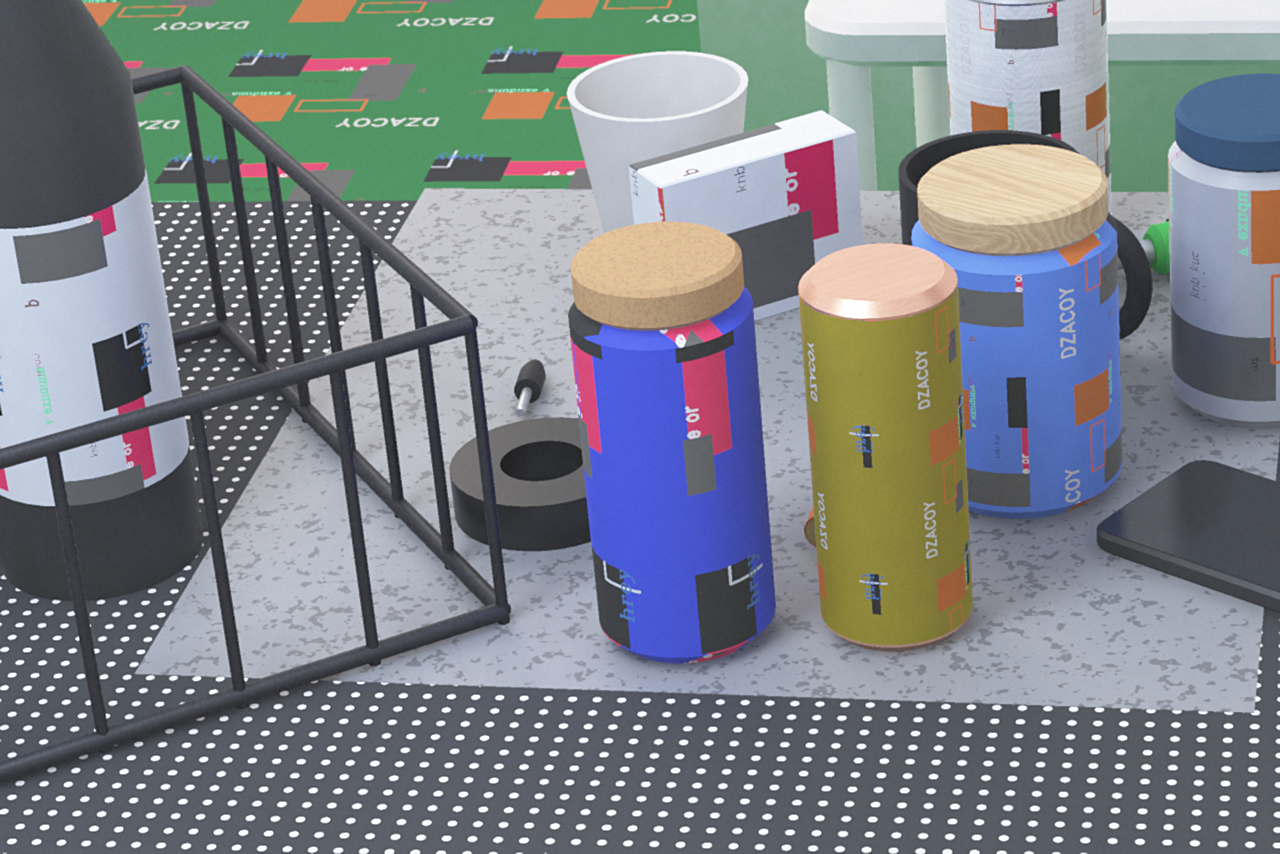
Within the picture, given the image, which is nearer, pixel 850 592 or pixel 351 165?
pixel 850 592

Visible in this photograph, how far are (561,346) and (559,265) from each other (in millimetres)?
79

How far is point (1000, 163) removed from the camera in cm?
131.1

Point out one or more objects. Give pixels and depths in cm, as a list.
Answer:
- box (763, 199): 146.7 cm
- can (887, 445): 120.9 cm

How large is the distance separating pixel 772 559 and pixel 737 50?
5.957 feet

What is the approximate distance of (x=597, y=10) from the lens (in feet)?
12.002

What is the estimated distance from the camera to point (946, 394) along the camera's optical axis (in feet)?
3.972

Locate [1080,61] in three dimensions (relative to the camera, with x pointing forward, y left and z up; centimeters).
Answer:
(147.5, -17.9, 14.8)

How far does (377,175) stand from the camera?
10.931 ft

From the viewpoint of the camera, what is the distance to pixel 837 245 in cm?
149.3

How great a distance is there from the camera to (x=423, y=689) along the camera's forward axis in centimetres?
125.5

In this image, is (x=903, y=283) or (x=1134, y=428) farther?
(x=1134, y=428)

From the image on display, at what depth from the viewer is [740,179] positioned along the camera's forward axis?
1.458m

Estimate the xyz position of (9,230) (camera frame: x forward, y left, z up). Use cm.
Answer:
(126.1, 21.9, 6.8)

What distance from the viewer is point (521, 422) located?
4.544ft

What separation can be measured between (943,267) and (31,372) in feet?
1.076

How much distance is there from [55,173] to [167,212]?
38.7 cm

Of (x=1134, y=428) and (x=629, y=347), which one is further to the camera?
(x=1134, y=428)
